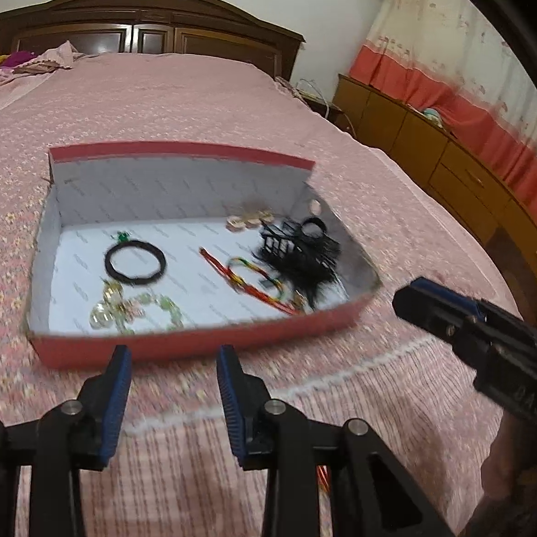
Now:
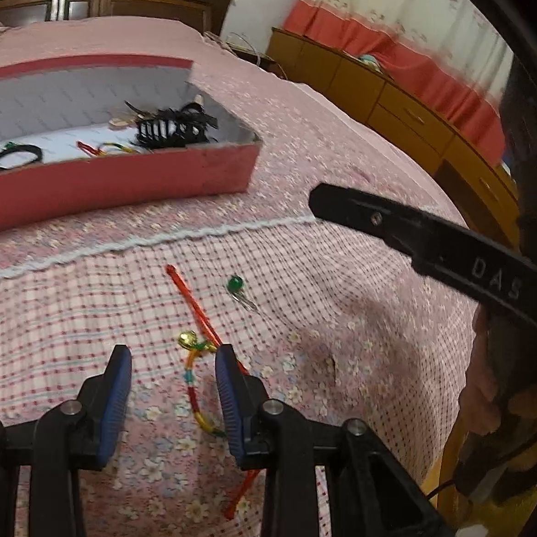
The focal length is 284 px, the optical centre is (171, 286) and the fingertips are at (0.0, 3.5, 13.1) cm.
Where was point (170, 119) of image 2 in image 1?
[298, 242]
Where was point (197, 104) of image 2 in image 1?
[318, 219]
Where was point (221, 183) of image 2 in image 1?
[340, 323]
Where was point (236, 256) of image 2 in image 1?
[347, 403]
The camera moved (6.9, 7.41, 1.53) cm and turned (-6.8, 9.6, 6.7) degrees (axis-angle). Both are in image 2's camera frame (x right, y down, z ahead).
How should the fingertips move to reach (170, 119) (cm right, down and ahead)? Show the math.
Match in image 1: (298, 242)
Lens distortion: too large to triangulate
Depth ≈ 22.3 cm
Right of the camera ≈ -0.1 cm
Down from the camera ≈ -15.0 cm
Offset = (right, down, depth) - fingertips = (-0.1, -15.0, 22.3) - (0.0, 3.5, 13.1) = (-0.1, -18.5, 9.2) cm
Between the fingers? no
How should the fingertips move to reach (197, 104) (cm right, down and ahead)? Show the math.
Match in image 1: (318, 219)
Lens distortion: too large to triangulate
Depth ≈ 24.3 cm
Right of the camera ≈ 2.5 cm
Down from the camera ≈ -18.4 cm
Offset = (right, down, depth) - fingertips = (2.5, -18.4, 24.3) - (0.0, 3.5, 13.1) = (2.5, -21.9, 11.2) cm
Between the fingers? no
